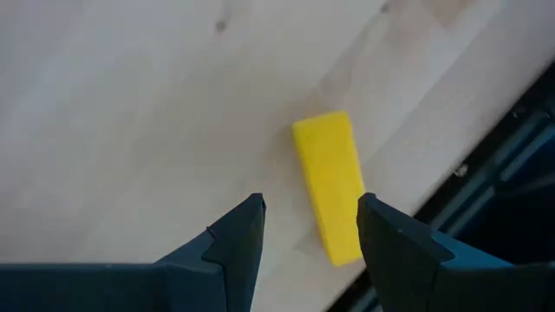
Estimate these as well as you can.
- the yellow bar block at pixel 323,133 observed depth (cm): 13.1
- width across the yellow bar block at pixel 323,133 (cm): 2.7
